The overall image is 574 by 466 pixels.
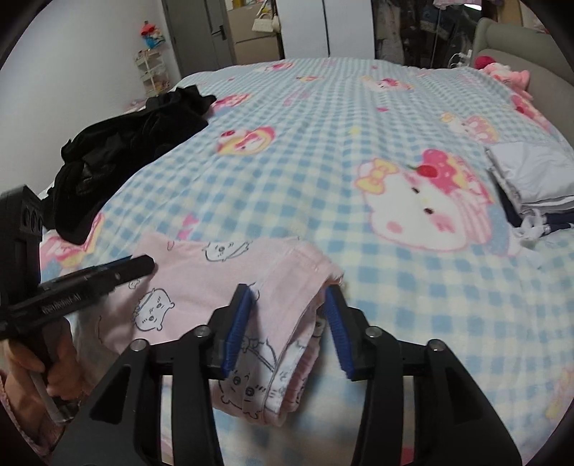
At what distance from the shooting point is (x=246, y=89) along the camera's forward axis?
26.03 inches

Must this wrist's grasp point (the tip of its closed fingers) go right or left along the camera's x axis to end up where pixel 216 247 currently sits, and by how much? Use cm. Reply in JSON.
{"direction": "left", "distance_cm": 5.7}

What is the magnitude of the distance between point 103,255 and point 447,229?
0.392 metres

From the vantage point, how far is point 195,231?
0.221 m

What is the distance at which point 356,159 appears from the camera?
27.6cm

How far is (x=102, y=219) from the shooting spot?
250 millimetres

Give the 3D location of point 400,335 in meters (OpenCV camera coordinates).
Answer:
(0.078, 0.069, 0.123)

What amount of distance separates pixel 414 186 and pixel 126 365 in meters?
0.298

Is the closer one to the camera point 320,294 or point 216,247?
point 320,294

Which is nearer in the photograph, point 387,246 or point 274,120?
point 387,246

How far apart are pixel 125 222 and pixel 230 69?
1.249 metres

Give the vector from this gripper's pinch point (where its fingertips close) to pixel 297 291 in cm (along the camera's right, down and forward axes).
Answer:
(0.6, -0.4, -0.9)

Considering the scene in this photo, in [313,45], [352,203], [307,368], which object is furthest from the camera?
[313,45]

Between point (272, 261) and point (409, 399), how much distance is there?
133 mm

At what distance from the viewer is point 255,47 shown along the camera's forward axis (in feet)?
4.935

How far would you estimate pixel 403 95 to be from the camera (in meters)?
0.472

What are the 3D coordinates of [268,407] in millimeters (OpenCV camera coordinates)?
(-8, 85, 83)

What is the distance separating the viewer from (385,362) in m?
0.059

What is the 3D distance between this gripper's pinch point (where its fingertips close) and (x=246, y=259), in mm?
41

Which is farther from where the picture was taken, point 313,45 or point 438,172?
point 313,45

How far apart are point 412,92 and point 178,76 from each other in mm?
2976

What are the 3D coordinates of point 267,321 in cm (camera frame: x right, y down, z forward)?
(-0.9, 4.6, 10.9)

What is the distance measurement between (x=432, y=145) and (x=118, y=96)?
266.6cm

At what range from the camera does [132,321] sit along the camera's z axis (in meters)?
0.143

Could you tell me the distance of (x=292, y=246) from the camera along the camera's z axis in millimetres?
147

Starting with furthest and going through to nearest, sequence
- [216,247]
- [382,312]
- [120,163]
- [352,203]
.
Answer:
[120,163] > [352,203] > [216,247] > [382,312]

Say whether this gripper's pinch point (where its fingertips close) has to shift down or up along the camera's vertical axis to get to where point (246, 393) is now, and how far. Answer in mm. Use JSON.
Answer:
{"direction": "down", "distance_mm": 43}
